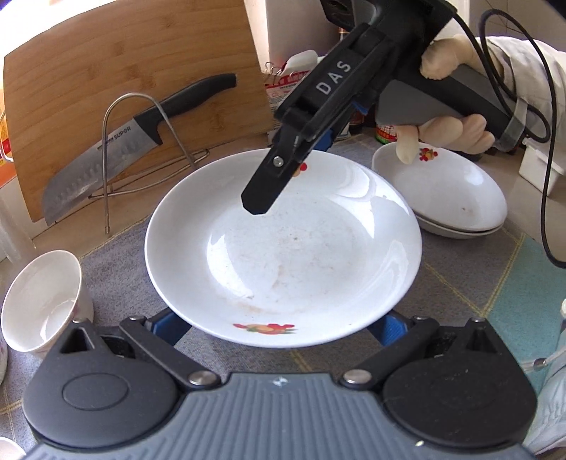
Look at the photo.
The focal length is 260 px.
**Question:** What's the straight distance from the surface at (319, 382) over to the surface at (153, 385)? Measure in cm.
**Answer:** 4.3cm

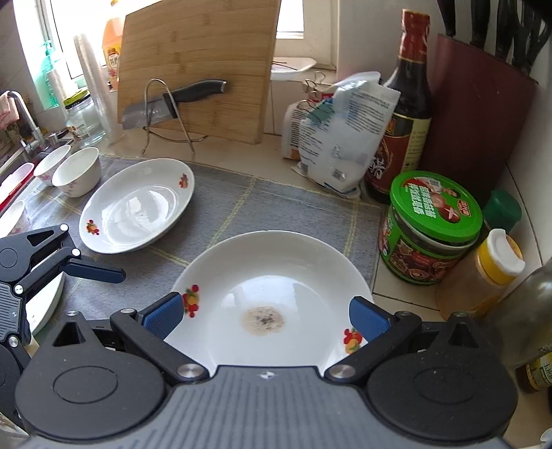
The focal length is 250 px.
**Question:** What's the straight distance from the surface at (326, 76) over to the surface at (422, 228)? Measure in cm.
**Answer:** 32.9cm

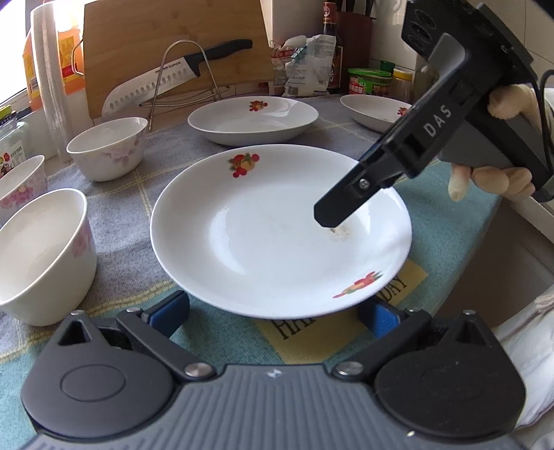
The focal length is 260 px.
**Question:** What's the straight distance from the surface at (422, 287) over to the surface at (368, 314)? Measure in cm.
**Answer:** 6.7cm

